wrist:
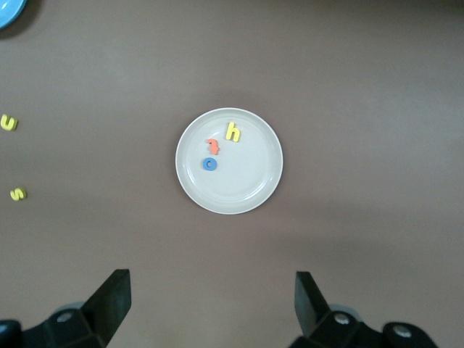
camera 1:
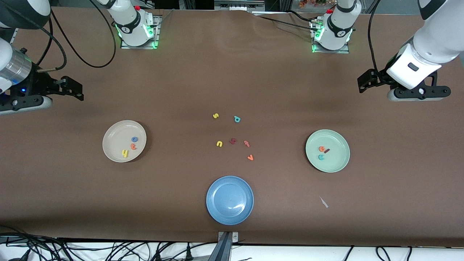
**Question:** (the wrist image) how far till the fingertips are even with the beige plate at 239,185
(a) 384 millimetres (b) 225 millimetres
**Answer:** a

